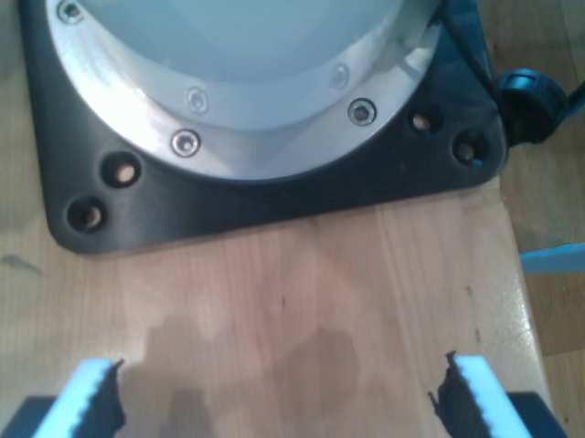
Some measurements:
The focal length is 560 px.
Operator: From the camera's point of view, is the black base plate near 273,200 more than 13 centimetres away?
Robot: Yes.
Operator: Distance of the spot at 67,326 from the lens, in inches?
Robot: About 6.9 inches.
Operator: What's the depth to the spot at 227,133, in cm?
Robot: About 14.3 centimetres.
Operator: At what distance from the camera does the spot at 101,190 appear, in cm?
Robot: About 17.6 centimetres.
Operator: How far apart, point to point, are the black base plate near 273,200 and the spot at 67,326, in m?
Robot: About 0.077 metres.
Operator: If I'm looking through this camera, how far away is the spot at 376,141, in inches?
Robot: About 6.7 inches.
